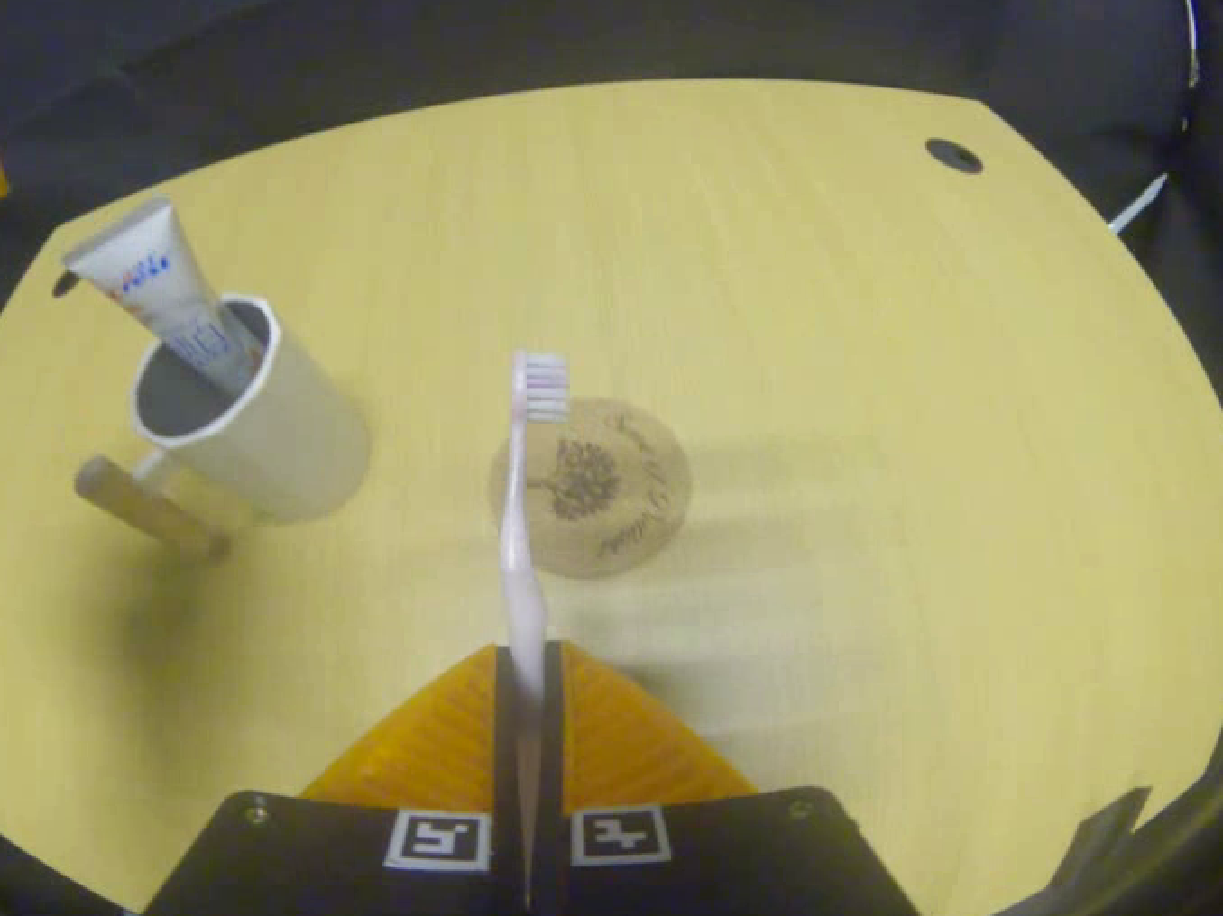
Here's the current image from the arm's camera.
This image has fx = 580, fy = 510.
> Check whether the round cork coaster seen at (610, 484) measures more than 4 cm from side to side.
yes
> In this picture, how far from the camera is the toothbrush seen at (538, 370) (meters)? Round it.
0.17 m
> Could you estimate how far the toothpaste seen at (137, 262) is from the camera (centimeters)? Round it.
16 cm
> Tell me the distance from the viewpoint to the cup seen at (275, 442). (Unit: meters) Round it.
0.22 m
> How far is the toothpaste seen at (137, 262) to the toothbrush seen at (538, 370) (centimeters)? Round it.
15 cm
